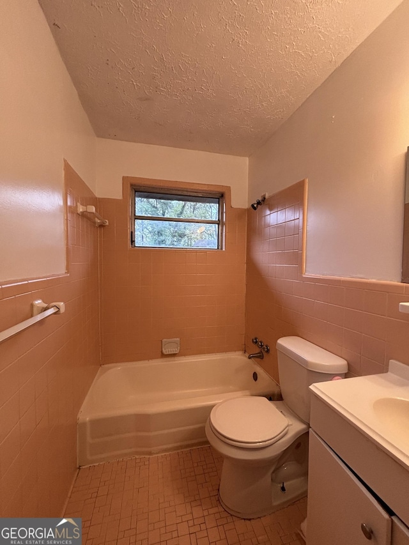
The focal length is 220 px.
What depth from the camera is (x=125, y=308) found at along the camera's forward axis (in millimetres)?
2051

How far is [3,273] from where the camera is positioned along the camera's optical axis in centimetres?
69

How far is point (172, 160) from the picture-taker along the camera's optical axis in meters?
2.09

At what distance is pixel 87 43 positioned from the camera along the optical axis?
1.07 metres

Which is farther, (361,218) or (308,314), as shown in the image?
(308,314)

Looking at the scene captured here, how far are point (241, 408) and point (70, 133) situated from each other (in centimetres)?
191

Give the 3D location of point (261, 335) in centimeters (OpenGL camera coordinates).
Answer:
(52, -57, -198)

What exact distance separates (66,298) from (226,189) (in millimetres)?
1733

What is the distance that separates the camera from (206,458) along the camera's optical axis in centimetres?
150

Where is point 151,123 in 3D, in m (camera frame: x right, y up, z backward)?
(-0.41, 1.15, -1.70)

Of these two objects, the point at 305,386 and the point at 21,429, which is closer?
the point at 21,429

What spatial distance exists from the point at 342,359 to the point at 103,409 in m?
1.54

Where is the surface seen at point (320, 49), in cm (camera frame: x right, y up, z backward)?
(57, 110, -108)

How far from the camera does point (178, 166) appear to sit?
210 cm

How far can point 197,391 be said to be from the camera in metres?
2.13

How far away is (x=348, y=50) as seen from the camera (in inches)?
43.1

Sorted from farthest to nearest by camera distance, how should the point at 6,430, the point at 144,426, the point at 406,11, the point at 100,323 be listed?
the point at 100,323 > the point at 144,426 > the point at 406,11 > the point at 6,430

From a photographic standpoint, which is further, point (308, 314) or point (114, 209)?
point (114, 209)

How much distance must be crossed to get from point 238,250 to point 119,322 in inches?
53.8

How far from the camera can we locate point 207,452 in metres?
1.55

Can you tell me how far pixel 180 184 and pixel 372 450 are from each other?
2.12m

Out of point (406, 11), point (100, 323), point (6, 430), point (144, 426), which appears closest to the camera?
point (6, 430)

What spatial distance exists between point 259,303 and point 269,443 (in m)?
1.13
